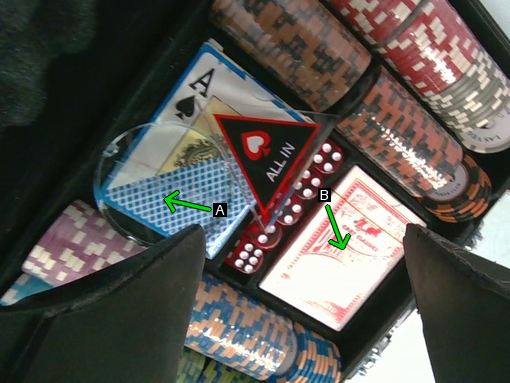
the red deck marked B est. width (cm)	9
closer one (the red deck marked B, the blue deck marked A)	blue deck
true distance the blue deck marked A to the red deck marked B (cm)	10
